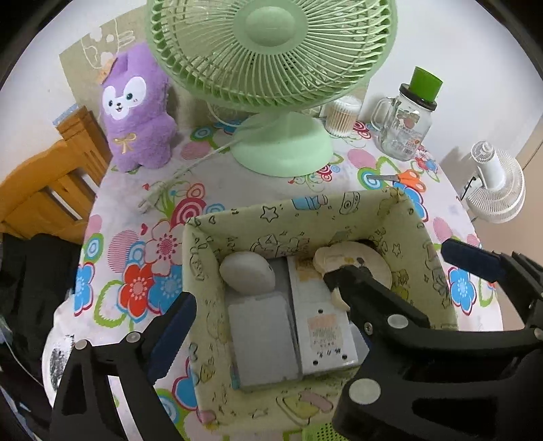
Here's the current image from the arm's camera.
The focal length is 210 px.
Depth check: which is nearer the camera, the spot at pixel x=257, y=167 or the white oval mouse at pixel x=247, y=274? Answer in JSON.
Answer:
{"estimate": "white oval mouse at pixel x=247, y=274"}
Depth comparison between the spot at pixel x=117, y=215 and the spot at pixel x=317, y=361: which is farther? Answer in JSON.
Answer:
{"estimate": "spot at pixel x=117, y=215"}
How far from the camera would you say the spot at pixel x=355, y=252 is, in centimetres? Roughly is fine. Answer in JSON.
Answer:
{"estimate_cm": 20}
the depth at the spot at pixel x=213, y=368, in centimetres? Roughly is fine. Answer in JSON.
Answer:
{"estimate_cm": 11}
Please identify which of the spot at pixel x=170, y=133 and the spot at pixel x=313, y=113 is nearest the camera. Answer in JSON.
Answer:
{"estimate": "spot at pixel x=170, y=133"}
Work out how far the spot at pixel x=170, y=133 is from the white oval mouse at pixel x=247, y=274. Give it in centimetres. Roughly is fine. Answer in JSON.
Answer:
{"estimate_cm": 27}
